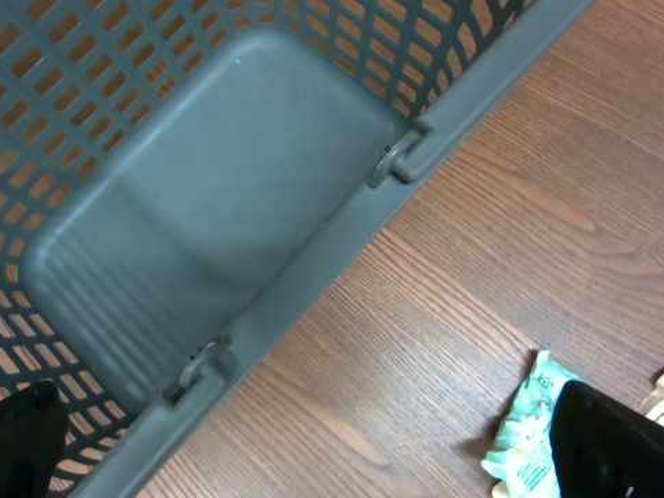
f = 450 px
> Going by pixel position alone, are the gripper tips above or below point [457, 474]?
In the image, the gripper tips are above point [457, 474].
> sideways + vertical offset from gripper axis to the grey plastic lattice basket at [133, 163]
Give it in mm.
Move the gripper 154 mm left and 48 mm down.
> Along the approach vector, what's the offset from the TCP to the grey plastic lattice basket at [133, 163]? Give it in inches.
That'd be 14.5 in.
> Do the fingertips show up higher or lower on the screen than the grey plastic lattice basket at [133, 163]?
In the photo, the fingertips appear lower than the grey plastic lattice basket at [133, 163].
